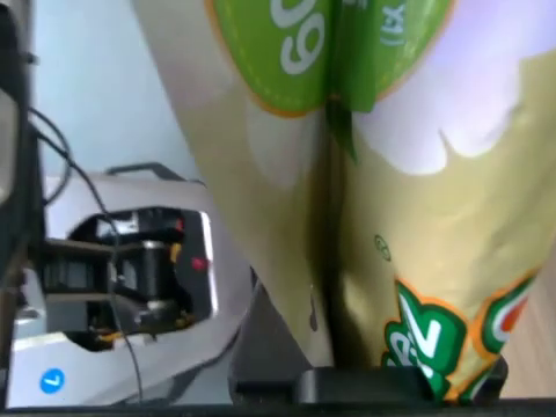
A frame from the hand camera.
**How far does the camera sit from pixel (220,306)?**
Roughly 88.7 centimetres.

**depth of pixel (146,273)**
Roughly 89.3 centimetres.

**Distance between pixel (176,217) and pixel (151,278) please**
Roughly 15.9 centimetres.

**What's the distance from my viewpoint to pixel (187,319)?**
Roughly 87.5 centimetres.

